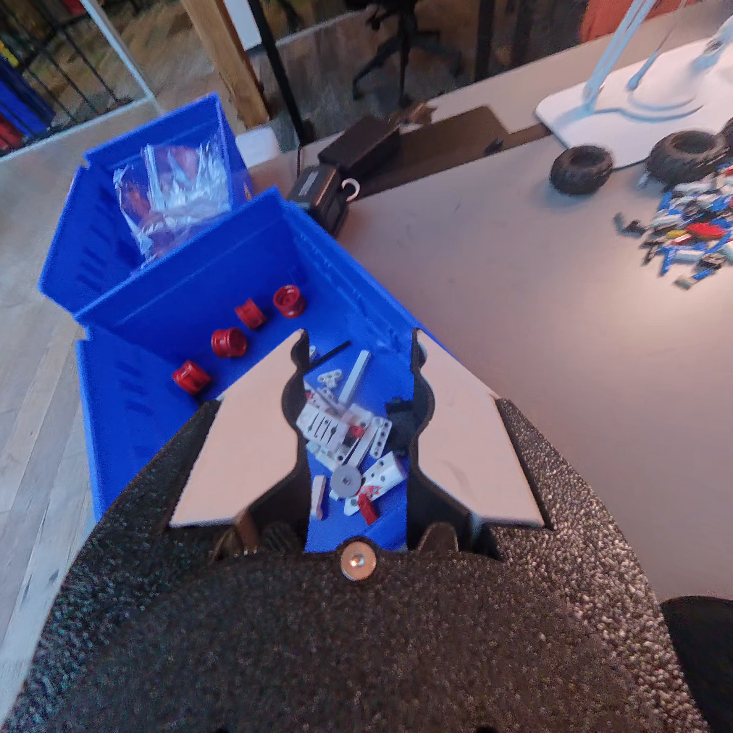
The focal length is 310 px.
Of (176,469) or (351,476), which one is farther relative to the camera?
(351,476)

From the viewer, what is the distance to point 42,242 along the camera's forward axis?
2116mm

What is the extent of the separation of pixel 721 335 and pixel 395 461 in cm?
26.8

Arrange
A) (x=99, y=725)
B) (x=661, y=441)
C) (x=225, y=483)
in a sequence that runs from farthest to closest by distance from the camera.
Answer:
(x=661, y=441), (x=225, y=483), (x=99, y=725)

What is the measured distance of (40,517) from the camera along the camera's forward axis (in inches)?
45.29

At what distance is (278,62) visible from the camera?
150.5 centimetres

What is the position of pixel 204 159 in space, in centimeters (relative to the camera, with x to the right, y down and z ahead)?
(-22.6, -29.0, 43.0)

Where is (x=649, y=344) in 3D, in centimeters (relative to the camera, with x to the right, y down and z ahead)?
(22.5, -1.8, 24.5)

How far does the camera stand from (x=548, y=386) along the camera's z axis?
24.9 cm

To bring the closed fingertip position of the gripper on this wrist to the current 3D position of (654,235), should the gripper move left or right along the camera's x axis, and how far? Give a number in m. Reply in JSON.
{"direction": "right", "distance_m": 0.268}

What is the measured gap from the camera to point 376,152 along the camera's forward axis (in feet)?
1.377

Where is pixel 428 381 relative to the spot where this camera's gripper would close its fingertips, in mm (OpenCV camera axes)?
(20, 20, -51)

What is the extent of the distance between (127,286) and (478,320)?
12.60 inches

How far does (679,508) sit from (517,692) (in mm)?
245

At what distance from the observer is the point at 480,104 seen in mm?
442

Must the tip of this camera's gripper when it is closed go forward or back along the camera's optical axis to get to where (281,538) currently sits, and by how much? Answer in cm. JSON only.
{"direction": "back", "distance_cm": 9.5}

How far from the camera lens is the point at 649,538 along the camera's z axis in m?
0.193

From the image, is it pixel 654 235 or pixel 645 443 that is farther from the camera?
pixel 654 235

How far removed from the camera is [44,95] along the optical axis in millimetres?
3194

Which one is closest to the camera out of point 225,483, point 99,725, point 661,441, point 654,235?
point 99,725

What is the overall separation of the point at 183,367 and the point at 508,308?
1.056 feet

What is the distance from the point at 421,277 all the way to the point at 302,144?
1952 millimetres

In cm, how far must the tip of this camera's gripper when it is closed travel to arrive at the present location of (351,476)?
13.5

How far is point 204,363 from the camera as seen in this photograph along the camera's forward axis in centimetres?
34.6

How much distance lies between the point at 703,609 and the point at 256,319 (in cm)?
39.0

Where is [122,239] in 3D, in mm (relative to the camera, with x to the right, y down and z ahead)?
(-343, -178, 432)

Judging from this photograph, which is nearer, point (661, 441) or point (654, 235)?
point (661, 441)
